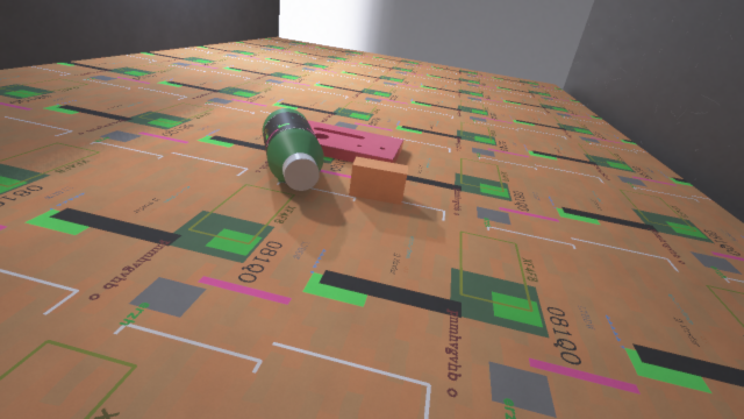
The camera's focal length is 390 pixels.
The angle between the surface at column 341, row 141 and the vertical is 88 degrees.
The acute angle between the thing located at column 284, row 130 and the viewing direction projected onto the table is 21 degrees.
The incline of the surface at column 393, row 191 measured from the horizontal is 90 degrees.
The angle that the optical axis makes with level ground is 28 degrees.
